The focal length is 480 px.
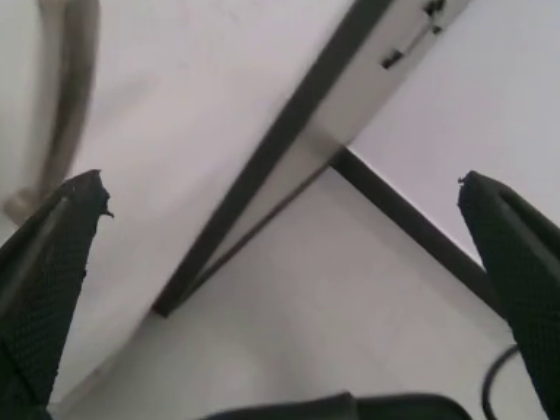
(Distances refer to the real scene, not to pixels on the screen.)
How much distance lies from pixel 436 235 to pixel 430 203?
10.0 cm

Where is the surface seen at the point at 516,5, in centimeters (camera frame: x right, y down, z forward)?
(56.5, -49.2, 115.5)

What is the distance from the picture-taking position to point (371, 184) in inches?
58.26

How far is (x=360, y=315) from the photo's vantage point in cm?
120.3

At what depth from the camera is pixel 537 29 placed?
116.4 centimetres

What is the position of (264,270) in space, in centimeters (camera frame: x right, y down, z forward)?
(-3.8, 13.9, 108.1)

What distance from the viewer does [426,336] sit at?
128.8 centimetres

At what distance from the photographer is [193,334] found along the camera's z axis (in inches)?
35.54

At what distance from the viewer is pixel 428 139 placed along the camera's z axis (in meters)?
1.40

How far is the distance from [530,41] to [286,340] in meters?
0.93

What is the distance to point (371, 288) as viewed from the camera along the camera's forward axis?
50.38 inches

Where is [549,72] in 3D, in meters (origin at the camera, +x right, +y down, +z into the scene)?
(0.660, -0.340, 1.197)

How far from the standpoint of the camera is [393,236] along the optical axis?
144.9 centimetres

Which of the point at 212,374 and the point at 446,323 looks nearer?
the point at 212,374

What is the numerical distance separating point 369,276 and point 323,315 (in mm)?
232

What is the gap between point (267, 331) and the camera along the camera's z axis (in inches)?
39.73

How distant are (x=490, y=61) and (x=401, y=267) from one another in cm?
59.9

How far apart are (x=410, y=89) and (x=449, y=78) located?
0.11 m

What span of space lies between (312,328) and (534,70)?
84.3 cm
